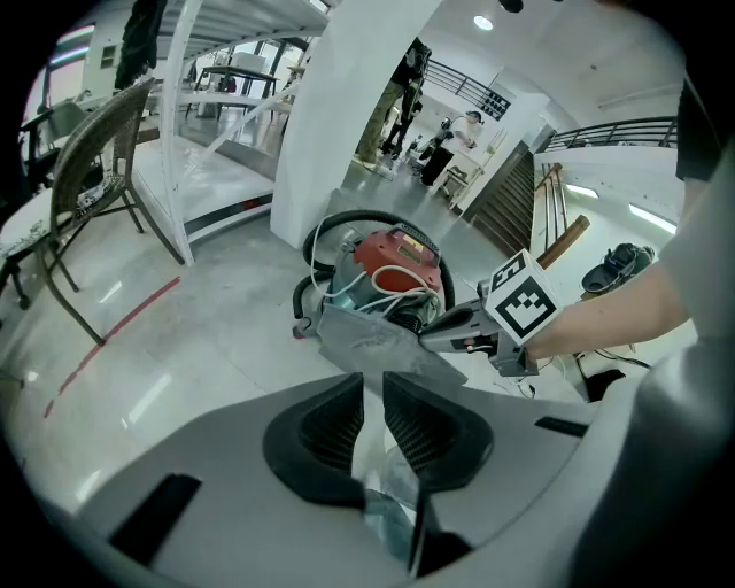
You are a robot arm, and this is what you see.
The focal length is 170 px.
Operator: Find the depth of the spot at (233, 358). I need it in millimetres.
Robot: about 436 millimetres
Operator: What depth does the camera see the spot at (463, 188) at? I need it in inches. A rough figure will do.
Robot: about 75 inches
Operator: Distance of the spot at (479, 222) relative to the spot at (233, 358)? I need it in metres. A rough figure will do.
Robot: about 2.83 metres
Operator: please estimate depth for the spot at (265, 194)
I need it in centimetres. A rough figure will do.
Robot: about 76 centimetres
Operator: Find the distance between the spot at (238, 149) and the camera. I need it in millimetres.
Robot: about 782 millimetres
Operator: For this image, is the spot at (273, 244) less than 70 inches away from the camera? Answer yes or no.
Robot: yes
